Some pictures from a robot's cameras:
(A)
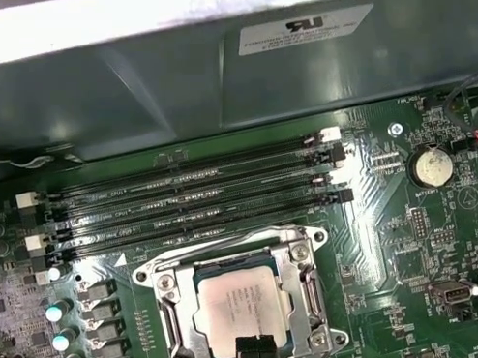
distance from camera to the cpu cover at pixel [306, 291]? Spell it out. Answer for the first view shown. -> One hundred ninety-three millimetres.
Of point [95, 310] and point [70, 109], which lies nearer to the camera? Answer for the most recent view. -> Point [70, 109].
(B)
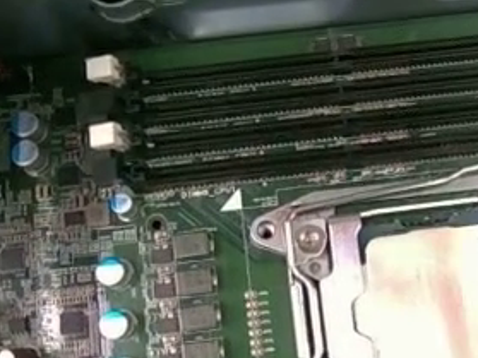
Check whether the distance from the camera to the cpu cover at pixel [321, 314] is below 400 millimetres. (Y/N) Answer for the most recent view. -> Y.
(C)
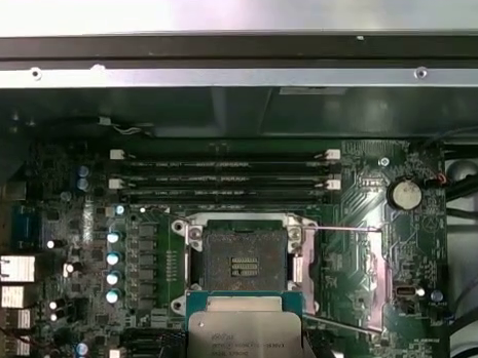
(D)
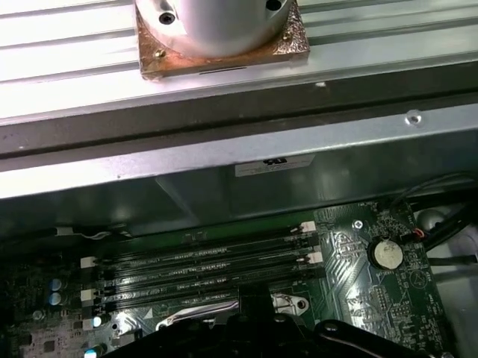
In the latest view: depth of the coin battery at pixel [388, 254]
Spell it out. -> Two hundred four millimetres.
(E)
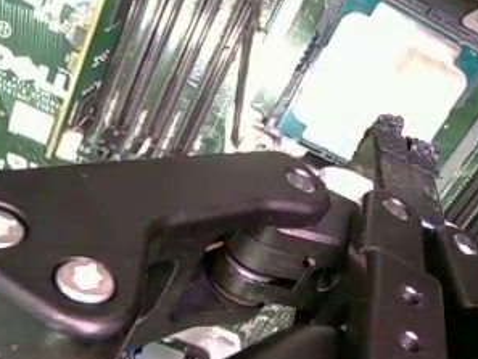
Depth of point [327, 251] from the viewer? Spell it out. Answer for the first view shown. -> Two hundred millimetres.
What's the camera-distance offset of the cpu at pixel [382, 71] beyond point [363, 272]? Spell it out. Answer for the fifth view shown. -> Ninety-five millimetres.
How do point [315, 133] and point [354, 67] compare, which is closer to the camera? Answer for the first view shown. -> Point [354, 67].
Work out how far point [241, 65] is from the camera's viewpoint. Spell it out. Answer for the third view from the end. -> One hundred forty-six millimetres.
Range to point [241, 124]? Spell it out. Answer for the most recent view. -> Two hundred ten millimetres.
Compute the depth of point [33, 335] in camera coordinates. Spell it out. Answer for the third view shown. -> Two hundred sixty-nine millimetres.
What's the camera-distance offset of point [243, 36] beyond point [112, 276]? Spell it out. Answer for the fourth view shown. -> Fifty-three millimetres.
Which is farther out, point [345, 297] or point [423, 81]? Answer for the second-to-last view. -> Point [345, 297].
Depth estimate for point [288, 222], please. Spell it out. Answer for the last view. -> One hundred seven millimetres.
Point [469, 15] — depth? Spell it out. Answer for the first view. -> One hundred seven millimetres.
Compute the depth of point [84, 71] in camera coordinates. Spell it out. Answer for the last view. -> One hundred eighty-two millimetres.
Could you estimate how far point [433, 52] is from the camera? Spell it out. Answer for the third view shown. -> One hundred forty-seven millimetres.
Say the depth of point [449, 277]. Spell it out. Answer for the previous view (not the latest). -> Two hundred twenty millimetres.
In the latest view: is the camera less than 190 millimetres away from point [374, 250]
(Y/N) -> Y.
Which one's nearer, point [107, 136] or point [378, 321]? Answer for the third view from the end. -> Point [378, 321].
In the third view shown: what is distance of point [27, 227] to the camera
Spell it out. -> Two hundred seventy-nine millimetres.
